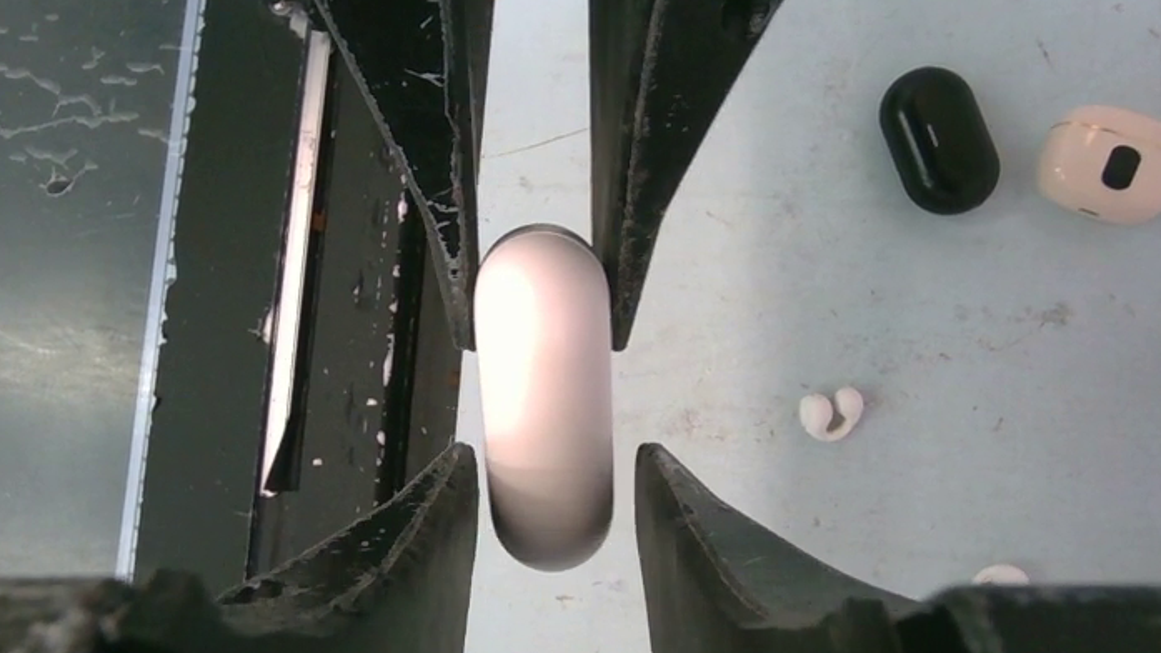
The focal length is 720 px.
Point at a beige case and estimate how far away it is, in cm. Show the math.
Pixel: (1098, 129)
Edge pixels: (1095, 218), (1128, 111)
Apparent size = sqrt((1128 - 1095)**2 + (218 - 111)**2) = 112 px
True size ~ 4.6 cm
Depth = focal length * true size / apparent size = 720 * 4.6 / 112 = 29.6 cm
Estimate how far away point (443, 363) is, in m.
0.348
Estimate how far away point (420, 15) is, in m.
0.089
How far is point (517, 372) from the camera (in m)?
0.120
